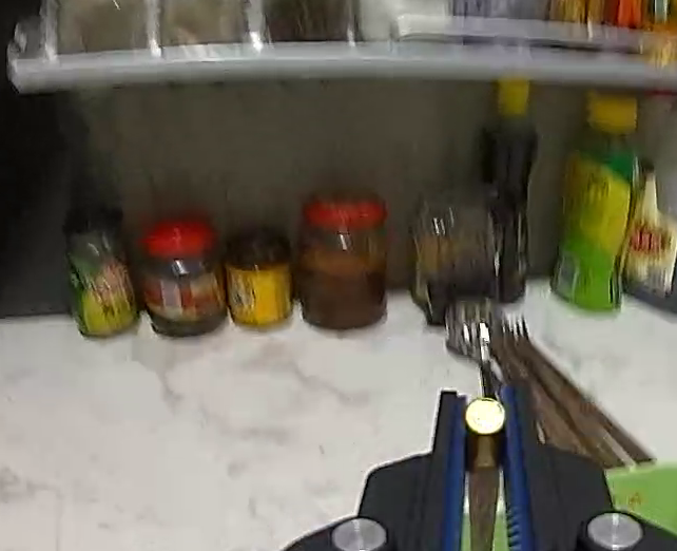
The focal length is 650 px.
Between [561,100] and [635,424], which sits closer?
[635,424]

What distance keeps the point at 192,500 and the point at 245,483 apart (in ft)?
0.140

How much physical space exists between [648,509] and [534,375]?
29.1cm

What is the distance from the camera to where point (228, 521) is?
0.433 metres

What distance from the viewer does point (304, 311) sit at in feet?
2.241

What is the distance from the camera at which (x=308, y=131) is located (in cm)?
65.6

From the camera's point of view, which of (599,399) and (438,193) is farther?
(438,193)

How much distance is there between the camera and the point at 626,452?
473 mm

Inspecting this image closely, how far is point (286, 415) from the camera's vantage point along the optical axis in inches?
21.50

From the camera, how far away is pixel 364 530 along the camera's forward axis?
8.1 cm

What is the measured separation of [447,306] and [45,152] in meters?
0.447

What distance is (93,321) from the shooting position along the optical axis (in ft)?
2.090

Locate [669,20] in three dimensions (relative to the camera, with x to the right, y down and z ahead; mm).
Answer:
(323, -259, 557)

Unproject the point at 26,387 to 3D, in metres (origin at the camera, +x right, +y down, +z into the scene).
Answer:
(-0.305, 0.107, 0.572)

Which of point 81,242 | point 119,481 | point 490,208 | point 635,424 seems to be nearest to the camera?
point 119,481

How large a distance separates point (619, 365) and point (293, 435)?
1.066 feet

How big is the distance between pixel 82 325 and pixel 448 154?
430 millimetres

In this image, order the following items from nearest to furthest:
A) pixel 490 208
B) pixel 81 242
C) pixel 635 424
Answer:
1. pixel 635 424
2. pixel 81 242
3. pixel 490 208

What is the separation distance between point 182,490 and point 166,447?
0.054 meters

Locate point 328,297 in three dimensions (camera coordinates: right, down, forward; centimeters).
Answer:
(-1.0, 2.2, 65.7)

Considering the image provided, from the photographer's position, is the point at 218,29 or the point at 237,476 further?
the point at 218,29

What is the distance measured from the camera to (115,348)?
64.0cm

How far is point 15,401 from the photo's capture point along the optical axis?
55.2cm
